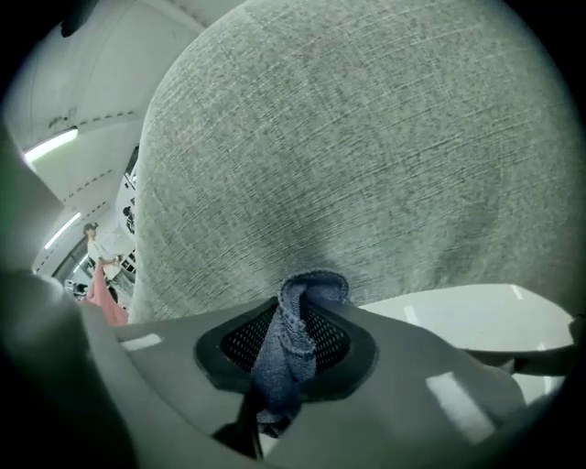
**Question:** Could you estimate how far the surface at [277, 318] is from the camera?
A: 192 mm
B: 96 mm
**Answer:** B

**Question:** depth from camera for the surface at [261, 343]
A: 89 mm
B: 47 mm
**Answer:** A

**Question:** distance the surface at [276, 352] and the surface at [249, 340]
A: 33 mm
B: 57 mm
**Answer:** A

**Question:** camera to the surface at [276, 352] distance pls
A: 255 mm
B: 151 mm
C: 430 mm
D: 89 mm
**Answer:** D

**Question:** quick check: the surface at [276, 330] or the surface at [249, 340] closer to cam?
A: the surface at [276, 330]
B: the surface at [249, 340]
**Answer:** B

**Question:** Between the surface at [277, 318] and the surface at [276, 330], how far is it?
**Answer:** 11 mm.

